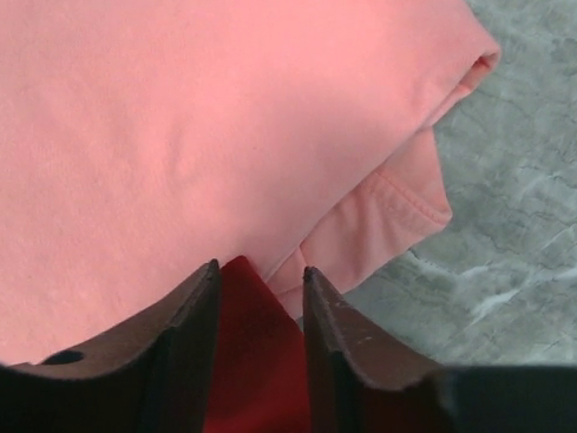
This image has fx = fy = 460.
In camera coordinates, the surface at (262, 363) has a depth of 16.3 cm.
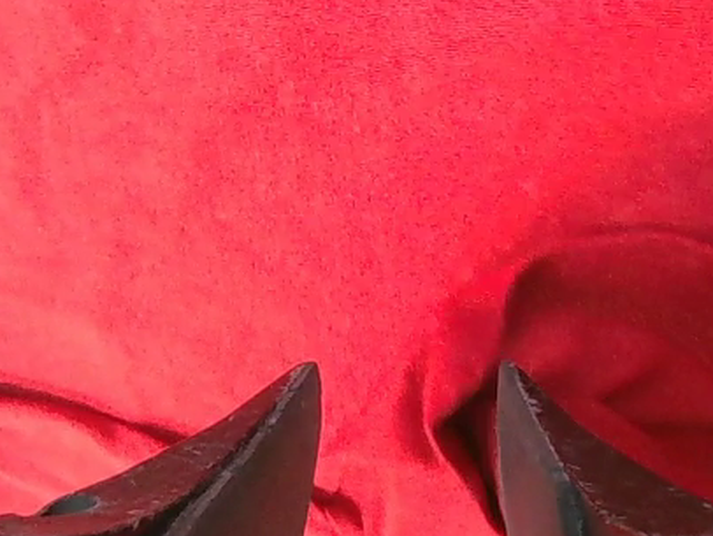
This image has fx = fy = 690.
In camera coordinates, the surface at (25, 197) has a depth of 23.7 cm.
